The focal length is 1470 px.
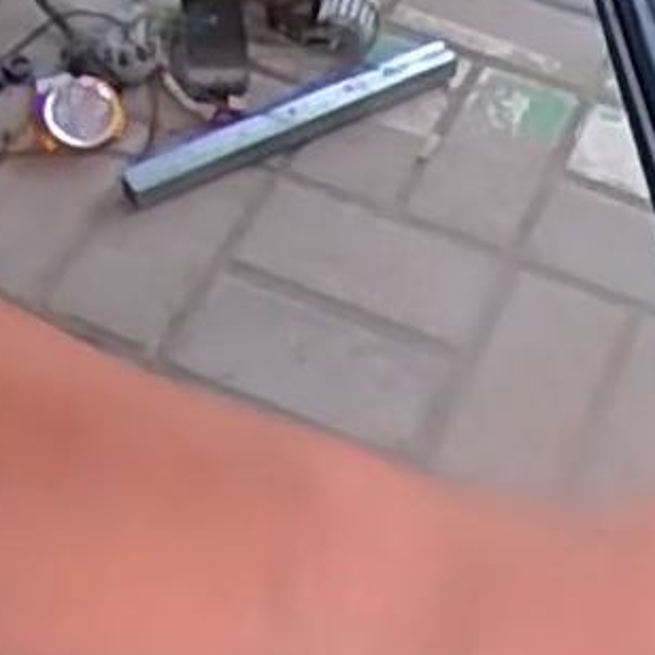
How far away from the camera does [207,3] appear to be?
121.3 centimetres

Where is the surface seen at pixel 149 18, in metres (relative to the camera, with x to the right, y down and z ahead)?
(-0.147, -0.255, 1.208)

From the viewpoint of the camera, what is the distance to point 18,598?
1.012ft

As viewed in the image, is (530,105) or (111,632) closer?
(111,632)

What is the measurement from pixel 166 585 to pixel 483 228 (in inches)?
33.62

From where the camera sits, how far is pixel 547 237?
1107 mm

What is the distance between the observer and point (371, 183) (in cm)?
113.3

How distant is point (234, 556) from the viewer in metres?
0.273

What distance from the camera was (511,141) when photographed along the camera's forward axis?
1.150 m

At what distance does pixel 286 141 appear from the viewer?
1139 mm

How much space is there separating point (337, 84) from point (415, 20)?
134 mm

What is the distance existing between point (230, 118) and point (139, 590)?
2.909 ft

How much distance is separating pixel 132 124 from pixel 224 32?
4.29 inches

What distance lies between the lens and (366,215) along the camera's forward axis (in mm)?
1122

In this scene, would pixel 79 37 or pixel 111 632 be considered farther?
pixel 79 37

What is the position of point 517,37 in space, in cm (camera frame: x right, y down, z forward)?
(16.2, -24.7, 123.2)

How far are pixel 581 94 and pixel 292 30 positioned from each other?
24.6cm

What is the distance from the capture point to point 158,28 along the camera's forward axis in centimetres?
121.2

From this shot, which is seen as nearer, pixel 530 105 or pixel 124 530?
pixel 124 530

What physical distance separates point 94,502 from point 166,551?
0.020 metres

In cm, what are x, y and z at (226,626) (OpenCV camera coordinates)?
(-1.8, 5.4, 27.7)
